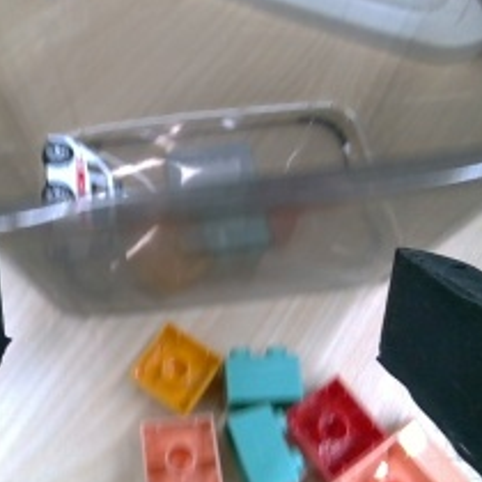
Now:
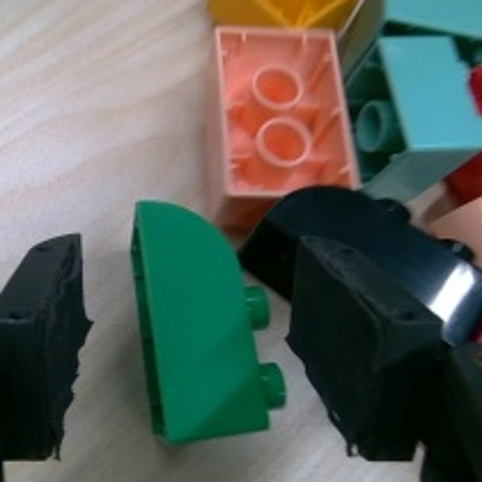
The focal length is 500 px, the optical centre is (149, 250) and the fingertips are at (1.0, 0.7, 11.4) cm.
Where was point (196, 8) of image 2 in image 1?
[124, 376]
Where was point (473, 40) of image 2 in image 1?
[283, 399]
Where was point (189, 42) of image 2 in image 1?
[125, 401]
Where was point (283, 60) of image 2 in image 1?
[182, 436]
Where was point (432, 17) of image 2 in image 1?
[255, 390]
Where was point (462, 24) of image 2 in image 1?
[274, 389]
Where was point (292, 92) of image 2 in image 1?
[190, 459]
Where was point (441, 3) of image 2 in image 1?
[259, 378]
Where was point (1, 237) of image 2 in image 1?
out of view
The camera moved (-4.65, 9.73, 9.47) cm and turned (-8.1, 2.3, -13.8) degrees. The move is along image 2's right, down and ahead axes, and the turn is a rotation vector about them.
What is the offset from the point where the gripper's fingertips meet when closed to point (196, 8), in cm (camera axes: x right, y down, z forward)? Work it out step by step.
Same point in image 1: (124, 376)
Lens distortion: small
Without the rotation = (124, 376) rotated by (8.1, -2.3, 13.8) degrees = (84, 292)
Shift in y = 292 - 8 = 284 px
Pixels from centre = 292 - 250 = 42 px
Depth = (focal length * move down - pixels from centre * move ahead) / shift = (500 * 9.73 - 42 * 9.47) / 284 = (4865 - 397.74) / 284 = 4467.26 / 284 = 15.7 cm
Right of the camera = (x - centre x) * depth / focal length = (196 - 149) * 15.7 / 500 = 1.5 cm
Down from the camera = (y - centre y) * depth / focal length = (8 - 250) * 15.7 / 500 = -7.6 cm
From the fingertips = (right, down, depth) - fingertips = (1.5, -7.6, 15.7) - (1.0, 0.7, 11.4) = (0.5, -8.3, 4.3) cm
Between the fingers? no
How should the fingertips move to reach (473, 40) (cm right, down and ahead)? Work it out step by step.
Same point in image 1: (283, 399)
Lens distortion: small
Without the rotation = (283, 399) rotated by (8.1, -2.3, 13.8) degrees = (228, 348)
Shift in y = 348 - 40 = 308 px
Pixels from centre = 348 - 250 = 98 px
Depth = (focal length * move down - pixels from centre * move ahead) / shift = (500 * 9.73 - 98 * 9.47) / 308 = (4865 - 928.06) / 308 = 3936.94 / 308 = 12.8 cm
Right of the camera: about 8.4 cm
Down from the camera: about -5.5 cm
From the fingertips = (right, down, depth) - fingertips = (8.4, -5.5, 12.8) - (1.0, 0.7, 11.4) = (7.4, -6.2, 1.4) cm
Between the fingers? no
